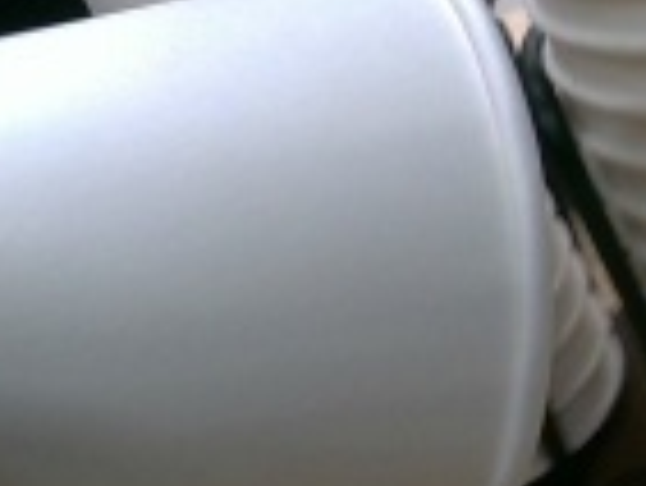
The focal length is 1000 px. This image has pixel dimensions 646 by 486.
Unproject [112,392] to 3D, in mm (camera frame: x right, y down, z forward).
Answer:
(-27, 19, 123)

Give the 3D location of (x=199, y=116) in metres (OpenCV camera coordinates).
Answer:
(-0.016, -0.016, 0.124)

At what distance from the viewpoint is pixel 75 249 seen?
0.119m

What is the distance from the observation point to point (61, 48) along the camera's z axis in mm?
132

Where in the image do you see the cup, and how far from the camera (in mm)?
(144, 272), 120 mm

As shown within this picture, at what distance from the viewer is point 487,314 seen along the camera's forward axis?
12.6 centimetres

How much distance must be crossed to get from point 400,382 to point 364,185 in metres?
0.025

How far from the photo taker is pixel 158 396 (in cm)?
12.4

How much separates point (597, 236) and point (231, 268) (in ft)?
0.453

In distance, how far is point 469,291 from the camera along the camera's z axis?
125 millimetres

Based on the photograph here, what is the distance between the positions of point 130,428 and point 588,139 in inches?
5.38

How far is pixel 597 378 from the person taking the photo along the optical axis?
0.296m

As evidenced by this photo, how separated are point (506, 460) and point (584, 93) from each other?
10.5 cm

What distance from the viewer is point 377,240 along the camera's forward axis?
123 mm

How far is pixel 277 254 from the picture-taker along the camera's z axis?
12.1 cm
